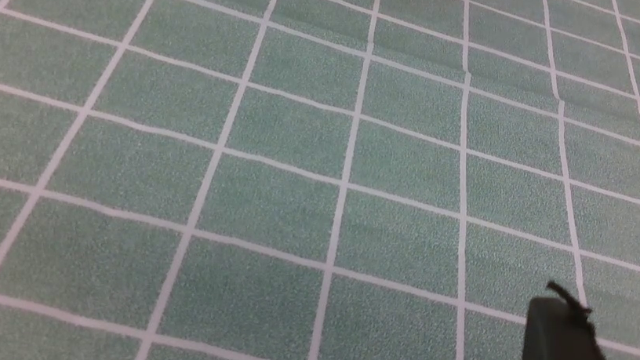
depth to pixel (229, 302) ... 22.5 cm.
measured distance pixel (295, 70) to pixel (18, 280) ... 14.4 cm.
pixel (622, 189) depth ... 31.4 cm.
